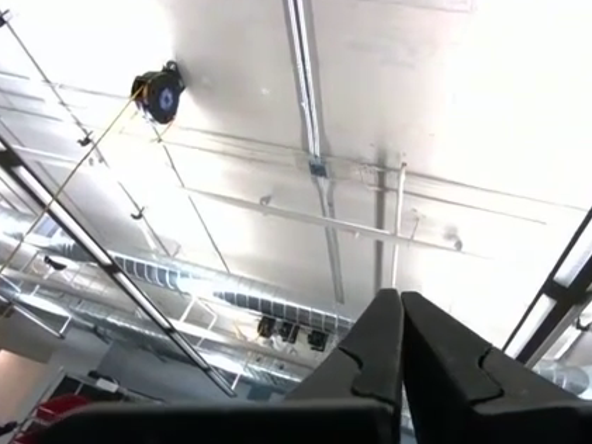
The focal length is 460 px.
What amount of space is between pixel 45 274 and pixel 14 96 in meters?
2.673

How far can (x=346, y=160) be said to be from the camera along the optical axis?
2802 millimetres

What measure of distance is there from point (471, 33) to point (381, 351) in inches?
83.54

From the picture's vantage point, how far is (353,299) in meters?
4.079

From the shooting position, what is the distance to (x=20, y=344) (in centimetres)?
605.7

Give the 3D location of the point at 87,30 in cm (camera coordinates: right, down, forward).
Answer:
(-120.2, -112.4, 288.2)

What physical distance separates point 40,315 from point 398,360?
7.045 metres

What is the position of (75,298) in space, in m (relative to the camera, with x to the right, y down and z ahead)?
(-2.559, 0.908, 5.696)

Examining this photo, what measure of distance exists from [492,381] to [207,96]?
9.850 ft

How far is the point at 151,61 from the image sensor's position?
2872mm

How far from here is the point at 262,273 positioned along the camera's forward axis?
14.391 ft

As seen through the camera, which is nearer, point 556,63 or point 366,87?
point 556,63

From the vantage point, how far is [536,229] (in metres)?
2.561

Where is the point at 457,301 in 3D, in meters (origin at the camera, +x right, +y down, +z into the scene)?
(1.280, 0.628, 3.445)

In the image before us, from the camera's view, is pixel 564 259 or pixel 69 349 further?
pixel 69 349

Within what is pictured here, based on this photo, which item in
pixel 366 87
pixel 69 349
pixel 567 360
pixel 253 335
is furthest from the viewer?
pixel 69 349

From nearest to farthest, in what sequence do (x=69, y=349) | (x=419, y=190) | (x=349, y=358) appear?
1. (x=349, y=358)
2. (x=419, y=190)
3. (x=69, y=349)

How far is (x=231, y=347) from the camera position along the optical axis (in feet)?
17.301

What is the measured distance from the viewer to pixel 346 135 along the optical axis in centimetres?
264.9

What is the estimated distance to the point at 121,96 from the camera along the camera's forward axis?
324.5 cm

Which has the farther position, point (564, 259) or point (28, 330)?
point (28, 330)

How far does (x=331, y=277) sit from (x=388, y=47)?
226.8cm

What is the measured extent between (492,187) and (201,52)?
1798 millimetres
